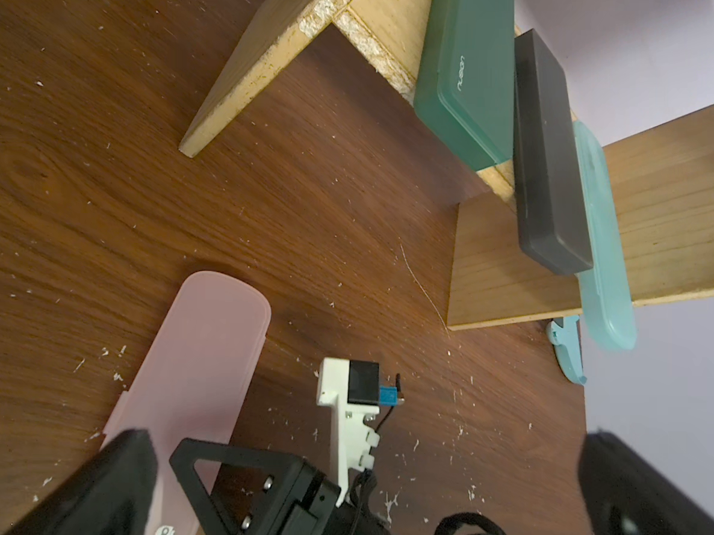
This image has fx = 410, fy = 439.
Operator: How far do I need to slide sideways to line up with the pink case seen at x=184, y=396?
[a] 14.0 centimetres left
[b] 14.0 centimetres right
Robot: [a] 14.0 centimetres left
Operator: How far must the jaws travel forward to reach the level of the pink case seen at x=184, y=396?
[a] 14.2 centimetres
[b] 25.1 centimetres
Robot: [a] 14.2 centimetres
Operator: how far are the fingertips from the end teal case seen at x=465, y=87?
[a] 35.6 centimetres
[b] 10.2 centimetres
[c] 19.1 centimetres
[d] 66.4 centimetres
Robot: [c] 19.1 centimetres
